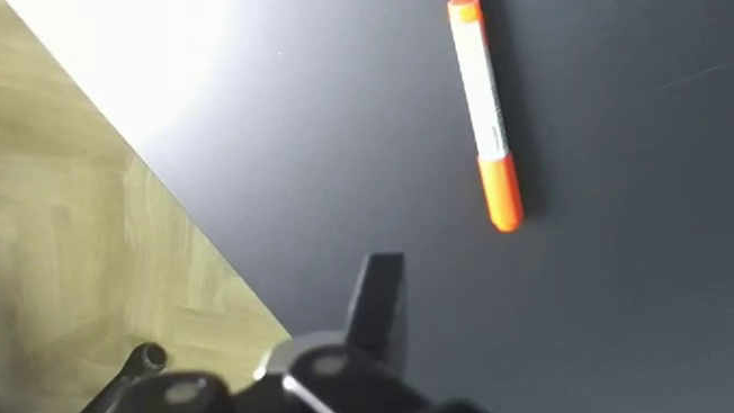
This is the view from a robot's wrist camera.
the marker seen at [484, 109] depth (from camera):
46.1 centimeters
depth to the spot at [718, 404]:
57.8 centimeters
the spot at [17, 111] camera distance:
134.3 centimeters
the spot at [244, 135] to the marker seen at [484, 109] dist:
14.1 centimeters
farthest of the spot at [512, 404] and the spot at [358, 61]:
the spot at [512, 404]
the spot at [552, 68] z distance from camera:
45.1 centimeters
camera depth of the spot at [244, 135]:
49.5 centimeters
